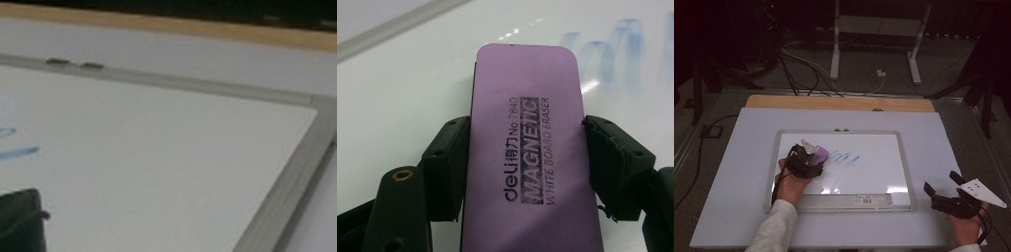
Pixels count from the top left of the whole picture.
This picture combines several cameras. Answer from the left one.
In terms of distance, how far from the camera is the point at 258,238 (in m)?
0.227

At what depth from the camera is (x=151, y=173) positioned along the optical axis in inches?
11.44

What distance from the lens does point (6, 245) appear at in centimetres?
7.9

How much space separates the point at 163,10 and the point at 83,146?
1.785 m

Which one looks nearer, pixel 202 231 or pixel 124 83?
pixel 202 231

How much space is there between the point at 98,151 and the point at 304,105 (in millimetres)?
131

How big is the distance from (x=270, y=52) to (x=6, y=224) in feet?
1.255

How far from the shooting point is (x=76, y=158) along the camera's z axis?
314mm

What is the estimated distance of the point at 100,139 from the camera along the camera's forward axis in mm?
329

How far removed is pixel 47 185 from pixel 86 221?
0.042 m

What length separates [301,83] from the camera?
379mm

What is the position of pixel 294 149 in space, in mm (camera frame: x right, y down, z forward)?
(71, 13, 292)

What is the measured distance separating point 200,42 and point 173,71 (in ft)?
0.224

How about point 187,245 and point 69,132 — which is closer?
point 187,245

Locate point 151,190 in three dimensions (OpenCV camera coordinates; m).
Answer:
(-0.008, 0.034, 0.277)

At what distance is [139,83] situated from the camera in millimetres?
391

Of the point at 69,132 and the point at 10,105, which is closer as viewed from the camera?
the point at 69,132

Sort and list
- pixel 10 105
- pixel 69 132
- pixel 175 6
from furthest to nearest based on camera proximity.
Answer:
pixel 175 6, pixel 10 105, pixel 69 132

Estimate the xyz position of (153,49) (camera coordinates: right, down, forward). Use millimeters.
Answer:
(-11, -65, 473)

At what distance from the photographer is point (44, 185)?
293 millimetres

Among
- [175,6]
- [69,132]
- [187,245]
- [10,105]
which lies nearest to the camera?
[187,245]

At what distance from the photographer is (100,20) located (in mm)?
624

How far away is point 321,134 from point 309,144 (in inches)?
0.49
